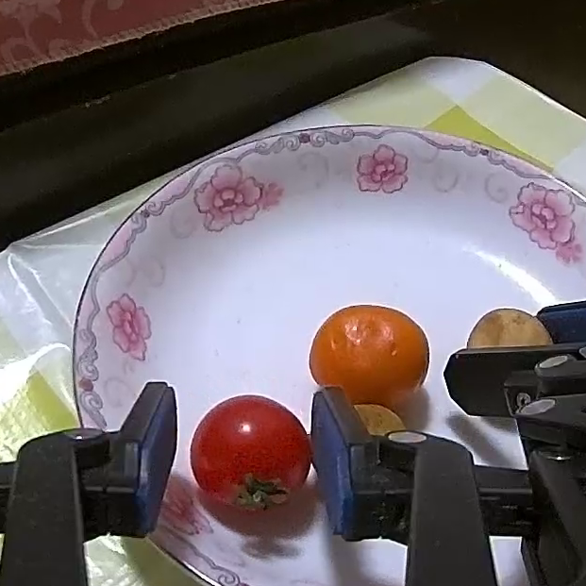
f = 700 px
To carry something from the orange @ (368, 351) over to the small red tomato @ (252, 454), which direction in the camera image does the arm travel, right or left? -> left
Would a line sliding down from the top of the photo reach the small red tomato @ (252, 454) before the orange @ (368, 351)? -> no
To put a marker next to the orange @ (368, 351) on the side farthest from the small red tomato @ (252, 454), should it go on the left or right of the orange @ (368, 351) in the photo? -> right
Taking image rows numbered from the bottom, is the row of the small red tomato @ (252, 454) minus the row of the orange @ (368, 351) positive or negative? -> negative
